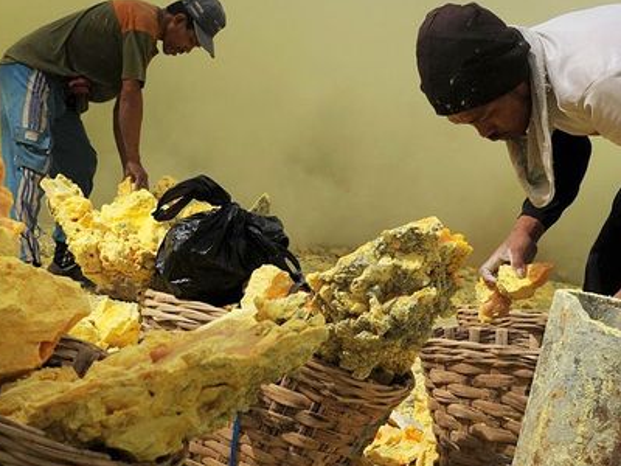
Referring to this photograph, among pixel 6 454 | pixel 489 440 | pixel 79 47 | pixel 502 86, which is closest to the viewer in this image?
pixel 6 454

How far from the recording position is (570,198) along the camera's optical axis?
3.30 metres

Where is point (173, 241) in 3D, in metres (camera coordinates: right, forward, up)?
(-0.45, 3.17, -0.03)

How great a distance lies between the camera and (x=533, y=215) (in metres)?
3.24

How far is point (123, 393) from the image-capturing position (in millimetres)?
1531

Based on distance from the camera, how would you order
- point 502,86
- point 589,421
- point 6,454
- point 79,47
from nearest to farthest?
point 6,454 → point 589,421 → point 502,86 → point 79,47

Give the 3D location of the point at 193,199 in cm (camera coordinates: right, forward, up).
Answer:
(-44, 362, 13)

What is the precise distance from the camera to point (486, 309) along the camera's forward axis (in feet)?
11.2

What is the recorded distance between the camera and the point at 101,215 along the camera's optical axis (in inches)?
154

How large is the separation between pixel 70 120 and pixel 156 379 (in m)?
4.15

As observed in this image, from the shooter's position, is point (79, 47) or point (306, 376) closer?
point (306, 376)

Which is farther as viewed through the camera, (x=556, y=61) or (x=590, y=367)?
(x=556, y=61)

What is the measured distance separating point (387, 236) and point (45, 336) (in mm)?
1074

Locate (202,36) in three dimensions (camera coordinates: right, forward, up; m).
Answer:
(-0.60, 5.26, 1.09)

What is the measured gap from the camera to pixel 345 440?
2.69m

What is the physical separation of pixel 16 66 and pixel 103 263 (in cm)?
196

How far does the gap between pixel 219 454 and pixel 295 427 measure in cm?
27

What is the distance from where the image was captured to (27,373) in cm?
179

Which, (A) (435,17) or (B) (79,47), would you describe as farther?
(B) (79,47)

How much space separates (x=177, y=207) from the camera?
353cm

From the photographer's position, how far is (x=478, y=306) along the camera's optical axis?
11.9 ft

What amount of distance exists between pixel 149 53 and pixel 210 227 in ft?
7.76

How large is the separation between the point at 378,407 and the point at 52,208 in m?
2.14
